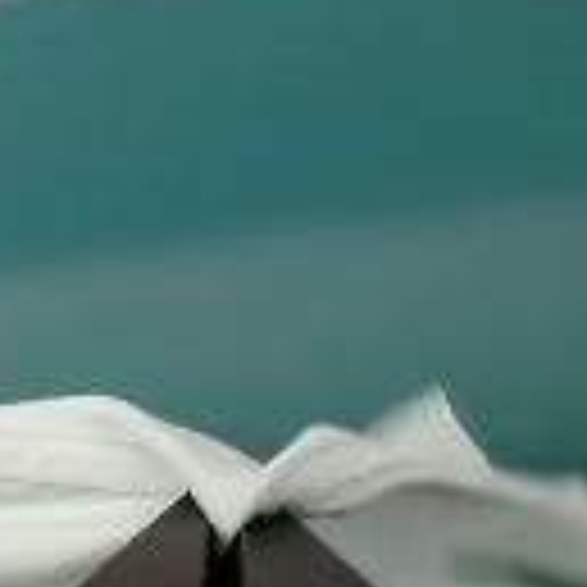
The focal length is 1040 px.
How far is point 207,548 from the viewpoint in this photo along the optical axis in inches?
5.43

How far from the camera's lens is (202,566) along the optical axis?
0.131 metres

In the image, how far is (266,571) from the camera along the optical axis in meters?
0.130

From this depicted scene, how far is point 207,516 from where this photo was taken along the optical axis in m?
0.148

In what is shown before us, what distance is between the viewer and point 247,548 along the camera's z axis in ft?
0.453

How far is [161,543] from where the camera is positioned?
137 millimetres

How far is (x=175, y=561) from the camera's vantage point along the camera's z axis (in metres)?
0.131

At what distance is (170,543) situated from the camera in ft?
0.450
